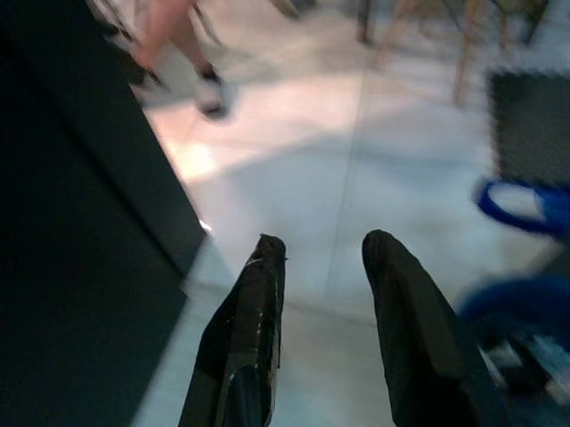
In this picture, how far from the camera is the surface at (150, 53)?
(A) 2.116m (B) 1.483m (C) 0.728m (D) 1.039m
D
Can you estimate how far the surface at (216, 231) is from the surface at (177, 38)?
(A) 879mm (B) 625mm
B
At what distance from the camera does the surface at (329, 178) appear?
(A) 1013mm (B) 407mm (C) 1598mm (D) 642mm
A
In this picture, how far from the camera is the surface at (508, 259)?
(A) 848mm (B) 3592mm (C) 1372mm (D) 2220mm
A
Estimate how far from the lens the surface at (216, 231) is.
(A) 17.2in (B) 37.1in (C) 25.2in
B
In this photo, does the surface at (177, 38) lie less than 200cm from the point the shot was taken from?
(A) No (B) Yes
B
